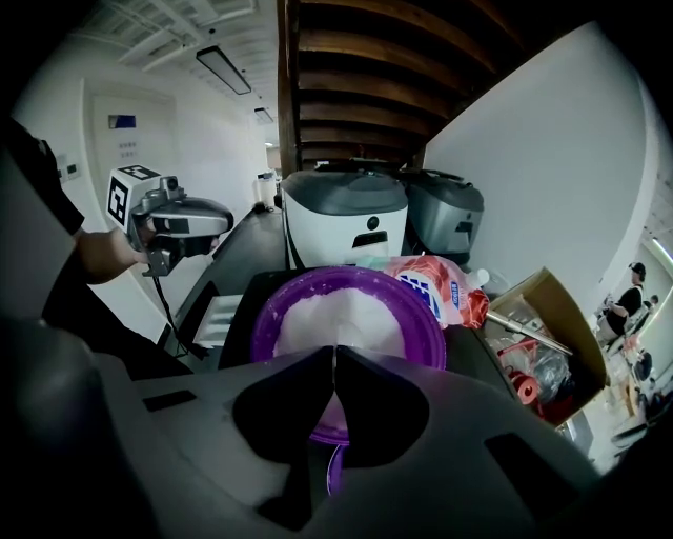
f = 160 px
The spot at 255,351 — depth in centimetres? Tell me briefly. Around 13 centimetres.
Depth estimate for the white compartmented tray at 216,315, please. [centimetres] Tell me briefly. Around 37 centimetres.
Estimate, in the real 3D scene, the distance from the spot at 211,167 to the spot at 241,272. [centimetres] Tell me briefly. Roughly 172 centimetres.
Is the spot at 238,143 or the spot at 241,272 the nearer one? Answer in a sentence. The nearer one is the spot at 241,272.
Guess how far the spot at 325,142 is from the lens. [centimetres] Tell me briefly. Roughly 128 centimetres.
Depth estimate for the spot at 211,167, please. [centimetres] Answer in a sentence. The spot at 211,167 sits about 180 centimetres away.
